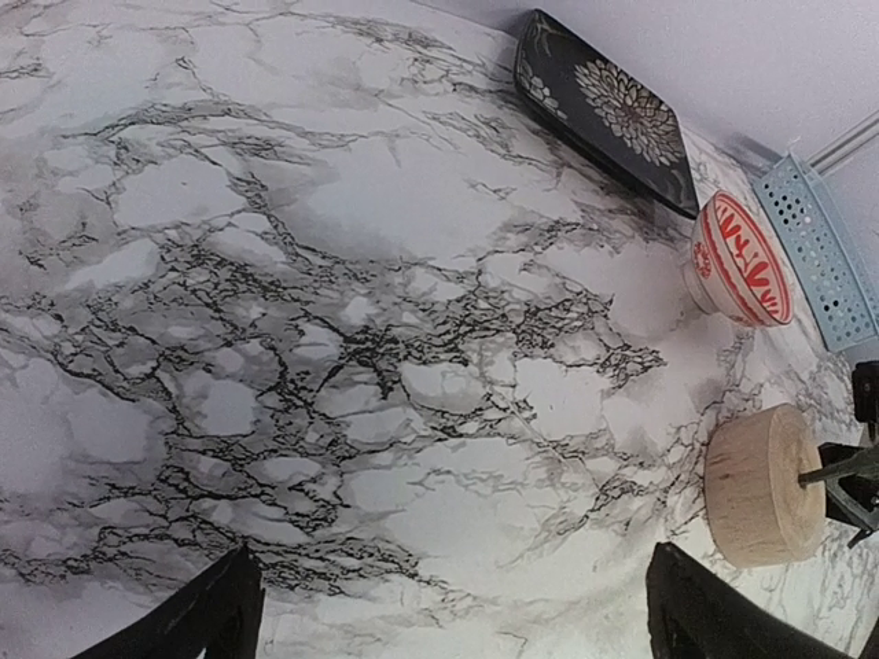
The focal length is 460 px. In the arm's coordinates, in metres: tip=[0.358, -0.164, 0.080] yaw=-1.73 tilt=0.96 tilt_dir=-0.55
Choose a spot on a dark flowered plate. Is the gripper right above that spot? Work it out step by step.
Dark flowered plate: pixel (591, 102)
Spot straight below the gripper: (357, 561)
Error right in the picture ≈ 0.178 m
Error up in the picture ≈ 0.352 m
Picture right, in the arm's axes = (cos(yaw), sin(yaw)) = (cos(-1.73), sin(-1.73)) = (-0.159, -0.987)
Picture up, in the arm's axes = (-sin(yaw), cos(yaw)) = (0.987, -0.159)
Move = error right * picture right + error up * picture up = 0.178 * (-0.159, -0.987) + 0.352 * (0.987, -0.159) = (0.319, -0.232) m
New position = tip + move = (0.358, -0.164) + (0.319, -0.232) = (0.677, -0.396) m
Distance to move = sqrt(0.319^2 + (-0.232)^2) = 0.394 m
Lined up (within 0.02 m)? 0.394 >= 0.02, so no
